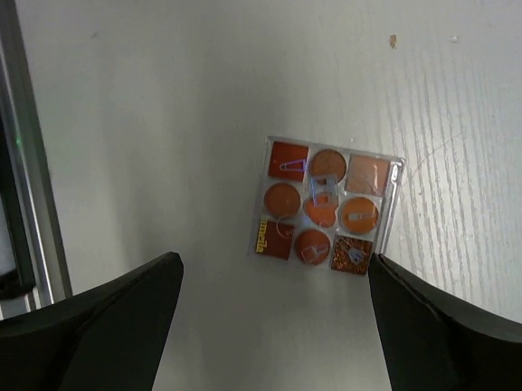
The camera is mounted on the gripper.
In the left-right direction, the palette is displaced from the claw by 2.6 centimeters to the right.
In the pointing direction, the distance still to close between the jaws and the palette is 4.7 centimeters.
